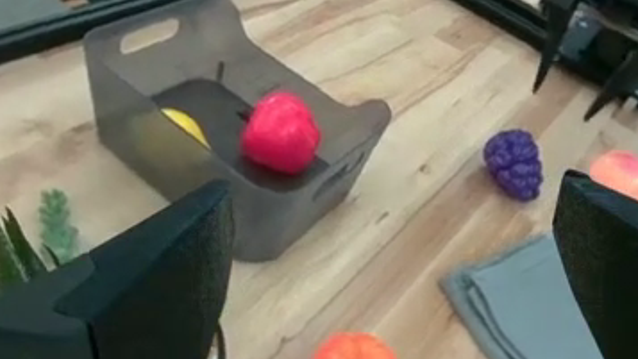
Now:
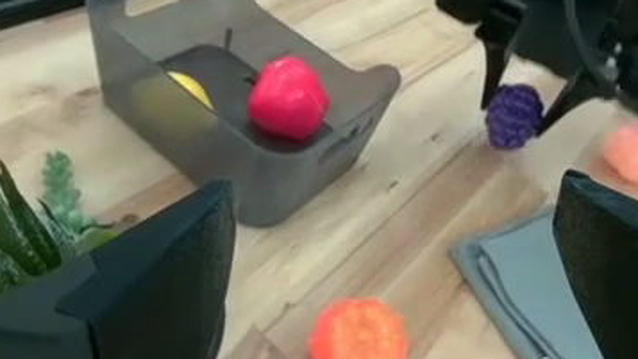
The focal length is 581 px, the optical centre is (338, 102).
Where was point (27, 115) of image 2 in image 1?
[23, 152]
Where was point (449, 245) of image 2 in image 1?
[439, 277]
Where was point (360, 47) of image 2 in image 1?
[349, 78]
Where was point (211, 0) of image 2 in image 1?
[204, 35]
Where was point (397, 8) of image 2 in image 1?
[384, 38]
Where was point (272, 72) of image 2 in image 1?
[265, 107]
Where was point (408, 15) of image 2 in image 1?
[395, 45]
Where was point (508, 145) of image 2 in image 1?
[495, 175]
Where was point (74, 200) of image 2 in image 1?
[71, 239]
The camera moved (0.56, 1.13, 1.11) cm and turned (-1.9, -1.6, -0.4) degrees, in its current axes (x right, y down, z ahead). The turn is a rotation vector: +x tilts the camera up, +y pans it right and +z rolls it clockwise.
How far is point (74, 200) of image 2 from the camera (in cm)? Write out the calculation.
Match in image 1: (71, 239)
Lens distortion: small
With the camera's turn undone = (71, 239) rotated by (1.9, 1.6, 0.4) degrees = (91, 215)
Shift in x = 91 - 74 = 17 px
Pixels from centre = 91 - 338 = -247 px
Depth = (focal length * move right - pixels from centre * move ahead) / shift = (581 * 0.56 - (-247) * 1.11) / 17 = (325.36 - (-274.17)) / 17 = 599.53 / 17 = 35.3 cm
